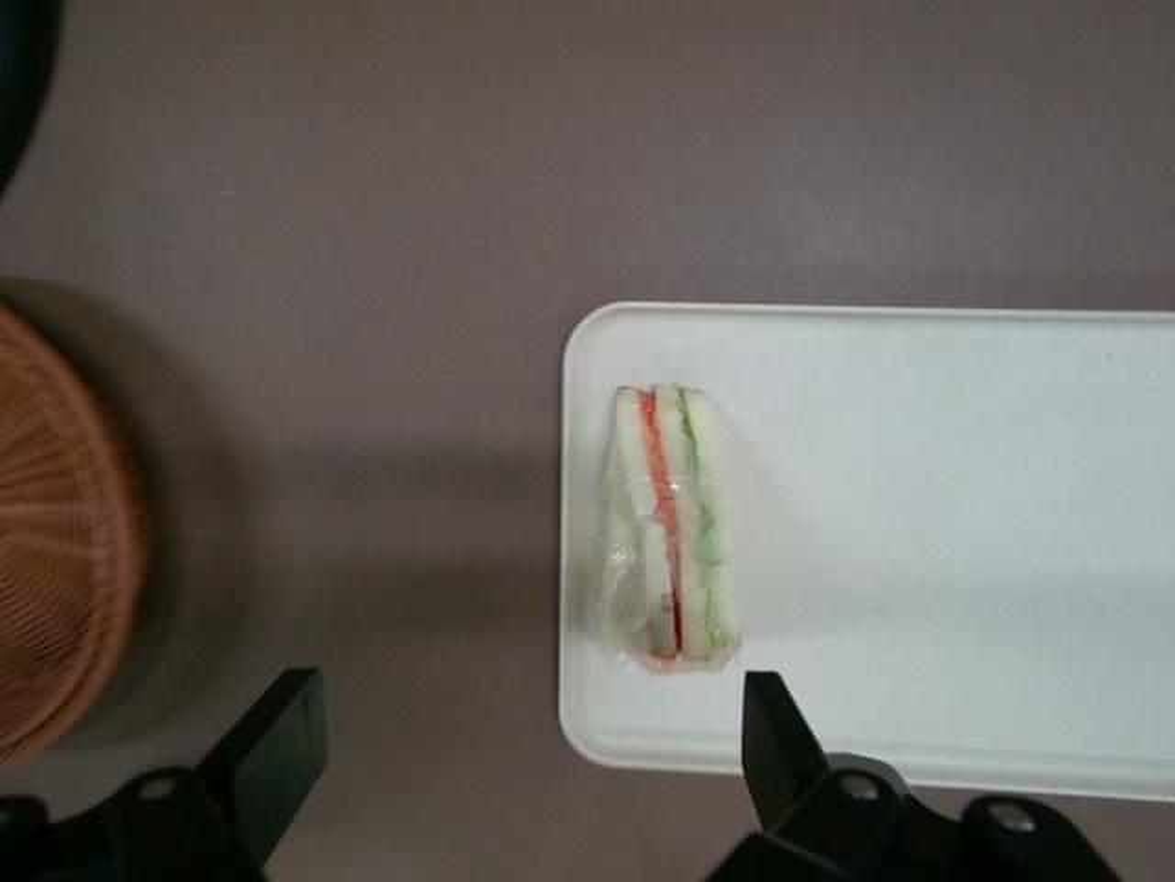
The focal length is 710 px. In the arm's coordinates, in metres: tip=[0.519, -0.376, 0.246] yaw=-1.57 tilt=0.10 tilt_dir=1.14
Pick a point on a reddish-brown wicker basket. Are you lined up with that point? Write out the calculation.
Reddish-brown wicker basket: pixel (65, 533)
Going straight down, the gripper lands at: (607, 493)
Error right in the image ≈ -0.317 m
Error up in the image ≈ -0.023 m
Image right, in the arm's axes = (cos(yaw), sin(yaw)) = (cos(-1.57), sin(-1.57)) = (0.001, -1.000)
Image up, in the arm's axes = (-sin(yaw), cos(yaw)) = (1.000, 0.001)
Move = error right × image right + error up × image up = -0.317 × (0.001, -1.000) + (-0.023) × (1.000, 0.001) = (-0.023, 0.317) m
Goal = tip + move = (0.519, -0.376) + (-0.023, 0.317) = (0.496, -0.059) m
Length of the move = √((-0.023)² + 0.317²) = 0.318 m
Lined up (within 0.02 m)? 0.318 ≥ 0.02, so no
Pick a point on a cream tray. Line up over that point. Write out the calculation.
Cream tray: pixel (955, 533)
Going straight down, the gripper lands at: (607, 493)
Error right in the image ≈ 0.188 m
Error up in the image ≈ -0.023 m
Image right, in the arm's axes = (cos(yaw), sin(yaw)) = (cos(-1.57), sin(-1.57)) = (0.001, -1.000)
Image up, in the arm's axes = (-sin(yaw), cos(yaw)) = (1.000, 0.001)
Move = error right × image right + error up × image up = 0.188 × (0.001, -1.000) + (-0.023) × (1.000, 0.001) = (-0.023, -0.188) m
Goal = tip + move = (0.519, -0.376) + (-0.023, -0.188) = (0.496, -0.564) m
Length of the move = √((-0.023)² + (-0.188)²) = 0.189 m
Lined up before the move (within 0.02 m)? 0.189 ≥ 0.02, so no
